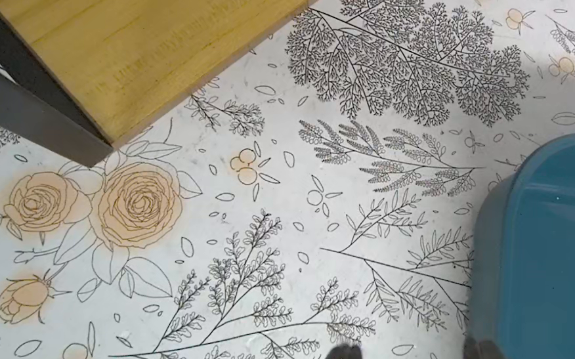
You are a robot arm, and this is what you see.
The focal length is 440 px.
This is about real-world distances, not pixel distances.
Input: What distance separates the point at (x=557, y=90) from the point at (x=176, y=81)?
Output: 22.9 cm.
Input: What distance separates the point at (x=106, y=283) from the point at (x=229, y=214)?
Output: 5.9 cm.
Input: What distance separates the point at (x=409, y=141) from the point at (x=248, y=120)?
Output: 9.0 cm.
